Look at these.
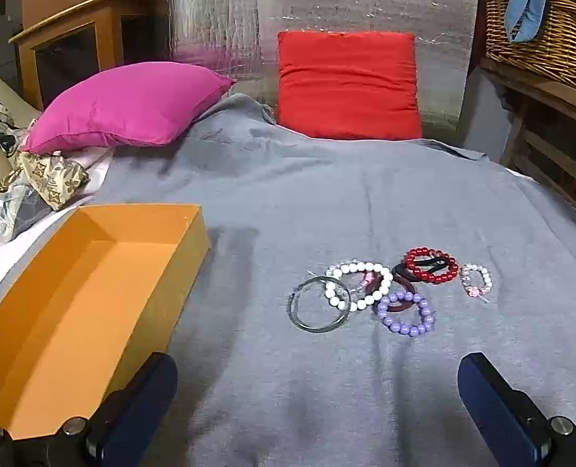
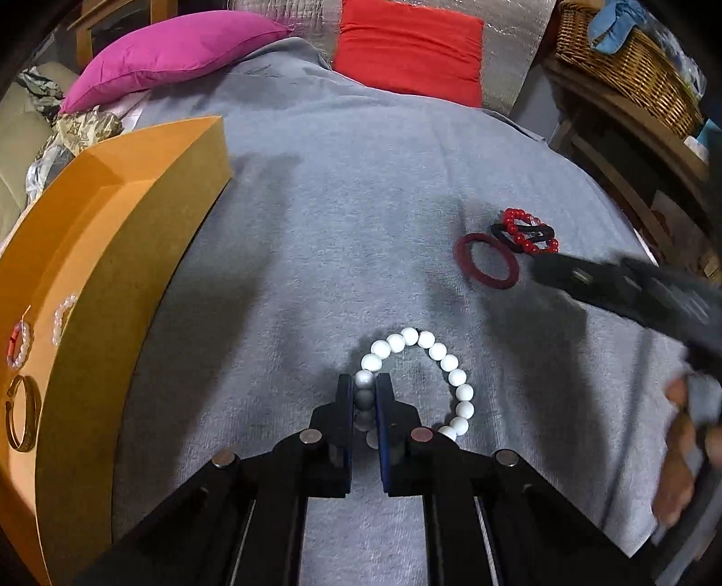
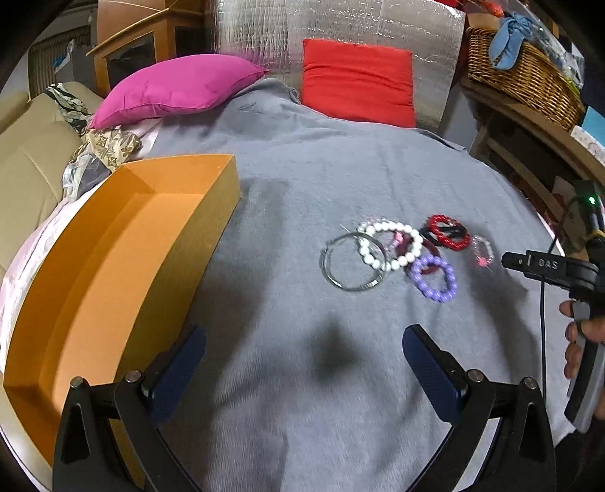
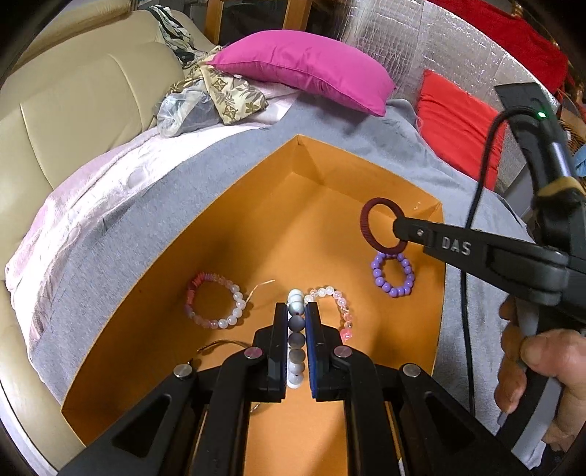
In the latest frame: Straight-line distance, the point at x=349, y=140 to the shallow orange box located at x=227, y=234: 33.9 centimetres.
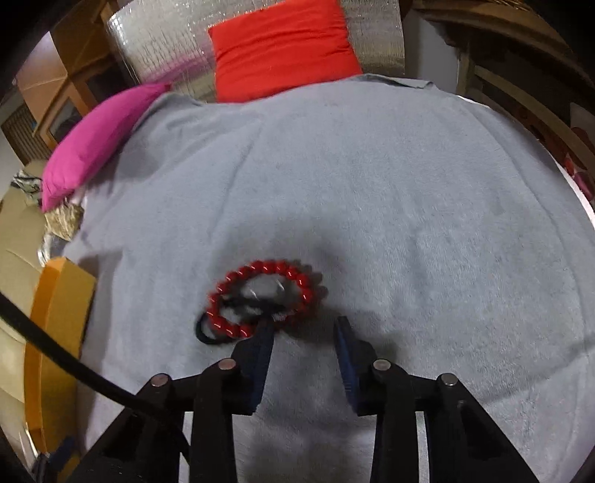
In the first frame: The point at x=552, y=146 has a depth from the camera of 79.0 centimetres.
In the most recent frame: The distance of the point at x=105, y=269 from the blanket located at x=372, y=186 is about 34.2 centimetres.
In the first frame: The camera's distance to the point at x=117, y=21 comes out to 72.1 centimetres.
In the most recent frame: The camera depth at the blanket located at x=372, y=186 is 18.2 centimetres.
